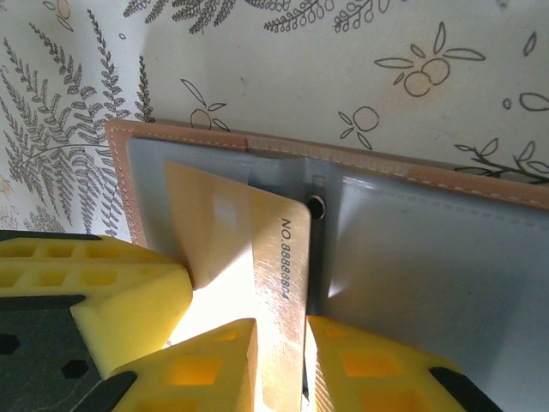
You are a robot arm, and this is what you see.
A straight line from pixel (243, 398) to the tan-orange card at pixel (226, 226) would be 48 millimetres long.
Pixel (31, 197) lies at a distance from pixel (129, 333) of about 157 millimetres.
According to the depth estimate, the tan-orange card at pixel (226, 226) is 99 millimetres from the camera.
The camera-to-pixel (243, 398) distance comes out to 62 millimetres.
